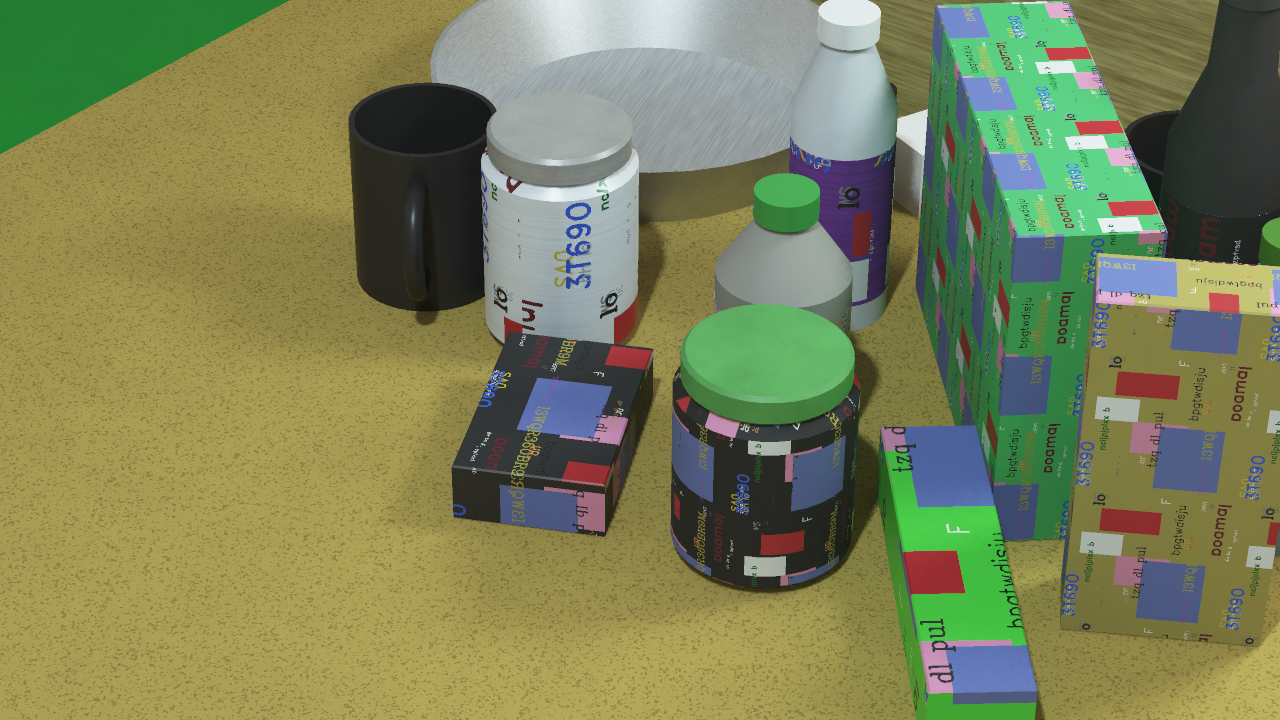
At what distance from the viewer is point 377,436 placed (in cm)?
140.8

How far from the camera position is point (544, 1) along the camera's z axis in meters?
1.707

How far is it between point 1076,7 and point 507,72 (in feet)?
1.638

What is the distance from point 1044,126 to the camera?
132.7 cm

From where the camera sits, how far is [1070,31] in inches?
55.19

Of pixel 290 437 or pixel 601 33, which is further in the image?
pixel 601 33

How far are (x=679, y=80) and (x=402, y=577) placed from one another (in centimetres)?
47.2

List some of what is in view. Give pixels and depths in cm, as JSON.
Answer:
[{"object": "jar", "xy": [764, 446], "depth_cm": 126.2}]

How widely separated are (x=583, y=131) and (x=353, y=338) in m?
0.165

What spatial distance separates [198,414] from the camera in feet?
4.665

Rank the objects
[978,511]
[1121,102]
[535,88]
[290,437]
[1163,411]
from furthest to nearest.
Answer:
[1121,102] → [535,88] → [290,437] → [978,511] → [1163,411]

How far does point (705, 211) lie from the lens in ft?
5.148

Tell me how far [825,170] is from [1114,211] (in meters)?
0.204

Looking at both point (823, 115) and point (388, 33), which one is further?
point (388, 33)

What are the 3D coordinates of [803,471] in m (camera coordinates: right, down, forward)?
(0.071, 0.048, 1.273)

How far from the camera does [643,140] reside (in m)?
1.634

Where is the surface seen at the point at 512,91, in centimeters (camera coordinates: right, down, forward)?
(-7.3, -15.4, 167.9)

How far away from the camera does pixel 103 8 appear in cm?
311.6
